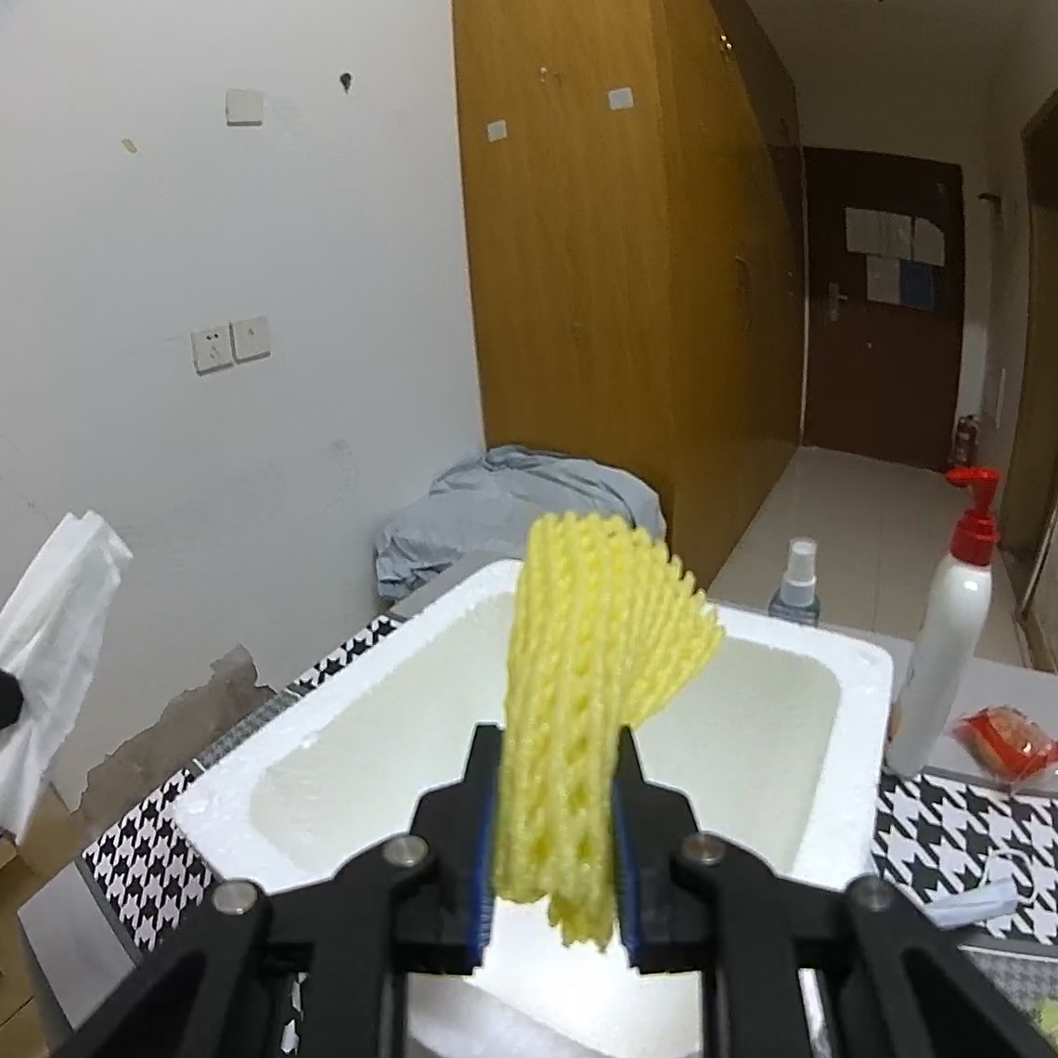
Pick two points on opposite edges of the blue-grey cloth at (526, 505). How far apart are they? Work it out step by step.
True size ≈ 68.3 cm
Edges: (373, 542), (639, 478)
Size in the image = √((639 - 373)² + (542 - 478)²) = 274 px
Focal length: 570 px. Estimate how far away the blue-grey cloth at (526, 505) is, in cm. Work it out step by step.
Distance = focal length · true size / size in the image = 570 · 68.3 / 274 = 142.1 cm
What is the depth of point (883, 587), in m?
1.927
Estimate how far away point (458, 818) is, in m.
0.089
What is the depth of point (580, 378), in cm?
141.7
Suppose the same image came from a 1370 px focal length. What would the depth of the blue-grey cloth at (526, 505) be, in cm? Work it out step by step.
Distance = focal length · true size / size in the image = 1370 · 68.3 / 274 = 341.5 cm
